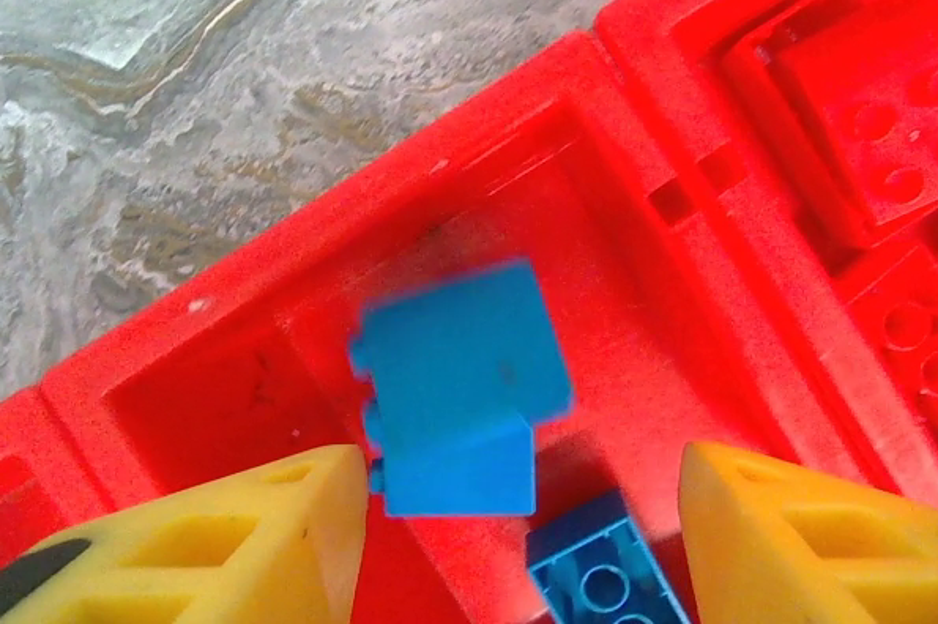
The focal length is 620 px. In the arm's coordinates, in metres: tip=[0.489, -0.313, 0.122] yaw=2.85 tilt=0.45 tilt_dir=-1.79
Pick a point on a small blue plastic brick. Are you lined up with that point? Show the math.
Small blue plastic brick: pixel (459, 405)
Going straight down, the gripper lands at: (529, 393)
Offset right in the image ≈ -0.017 m
Offset up in the image ≈ -0.003 m
Image right, in the arm's axes = (cos(yaw), sin(yaw)) = (cos(2.85), sin(2.85)) = (-0.958, 0.287)
Image up, in the arm's axes = (-sin(yaw), cos(yaw)) = (-0.287, -0.958)
Move = offset right × image right + offset up × image up = -0.017 × (-0.958, 0.287) + (-0.003) × (-0.287, -0.958) = (0.017, -0.002) m
Target = tip + move = (0.489, -0.313) + (0.017, -0.002) = (0.506, -0.315) m
Length of the move = √(0.017² + (-0.002)²) = 0.017 m
Lined up (within 0.02 m)? 0.017 < 0.02, so yes
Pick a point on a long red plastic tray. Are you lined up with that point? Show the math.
Long red plastic tray: pixel (631, 74)
Going straight down, the gripper lands at: (529, 393)
Offset right in the image ≈ 0.019 m
Offset up in the image ≈ 0.064 m
Image right, in the arm's axes = (cos(yaw), sin(yaw)) = (cos(2.85), sin(2.85)) = (-0.958, 0.287)
Image up, in the arm's axes = (-sin(yaw), cos(yaw)) = (-0.287, -0.958)
Move = offset right × image right + offset up × image up = 0.019 × (-0.958, 0.287) + 0.064 × (-0.287, -0.958) = (-0.037, -0.056) m
Target = tip + move = (0.489, -0.313) + (-0.037, -0.056) = (0.452, -0.369) m
Length of the move = √((-0.037)² + (-0.056)²) = 0.067 m
Lined up (within 0.02 m)? 0.067 ≥ 0.02, so no
